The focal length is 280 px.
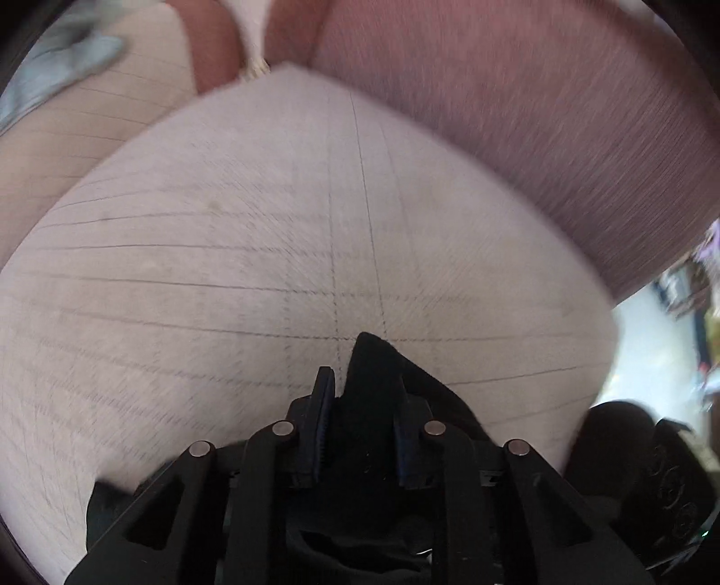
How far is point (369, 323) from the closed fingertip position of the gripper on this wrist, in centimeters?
8.2

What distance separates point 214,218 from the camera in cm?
22.2

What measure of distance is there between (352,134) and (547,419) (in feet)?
1.26

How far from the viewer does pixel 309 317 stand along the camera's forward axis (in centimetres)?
20.4

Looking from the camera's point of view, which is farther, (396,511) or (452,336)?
(452,336)

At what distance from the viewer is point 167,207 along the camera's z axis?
0.22 metres

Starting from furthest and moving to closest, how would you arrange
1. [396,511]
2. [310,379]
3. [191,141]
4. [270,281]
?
[191,141] → [270,281] → [310,379] → [396,511]

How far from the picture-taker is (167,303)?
18.7 cm

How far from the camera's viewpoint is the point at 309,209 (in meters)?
0.24

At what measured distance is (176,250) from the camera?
0.20 meters

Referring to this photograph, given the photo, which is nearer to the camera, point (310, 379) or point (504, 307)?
point (310, 379)

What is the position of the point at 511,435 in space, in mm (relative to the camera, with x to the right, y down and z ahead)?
(132, 116, 192)

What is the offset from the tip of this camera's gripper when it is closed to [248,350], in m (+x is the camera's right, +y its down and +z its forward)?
(-0.080, 0.001, 0.057)

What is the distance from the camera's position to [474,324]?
8.82 inches

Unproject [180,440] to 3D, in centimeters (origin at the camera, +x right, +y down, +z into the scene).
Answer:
(-13.1, 10.2, 15.2)

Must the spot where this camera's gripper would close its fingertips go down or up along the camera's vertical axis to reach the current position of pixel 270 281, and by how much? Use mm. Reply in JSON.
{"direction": "up", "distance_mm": 51}

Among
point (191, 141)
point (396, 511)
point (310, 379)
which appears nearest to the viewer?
point (396, 511)

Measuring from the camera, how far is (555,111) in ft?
0.73

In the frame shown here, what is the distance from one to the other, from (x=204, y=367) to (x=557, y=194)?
18.00 inches

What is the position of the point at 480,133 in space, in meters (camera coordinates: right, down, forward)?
(0.177, -0.245, 0.320)

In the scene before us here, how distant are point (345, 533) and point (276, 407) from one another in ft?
0.35

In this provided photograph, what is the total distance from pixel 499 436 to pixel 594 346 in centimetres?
19.5

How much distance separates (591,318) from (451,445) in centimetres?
34.1

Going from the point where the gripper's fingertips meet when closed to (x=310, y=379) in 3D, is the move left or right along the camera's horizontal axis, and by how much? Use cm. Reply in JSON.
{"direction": "left", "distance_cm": 3.4}

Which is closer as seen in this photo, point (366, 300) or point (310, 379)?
point (310, 379)

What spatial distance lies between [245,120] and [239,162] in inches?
3.71

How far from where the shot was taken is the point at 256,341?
0.19 metres
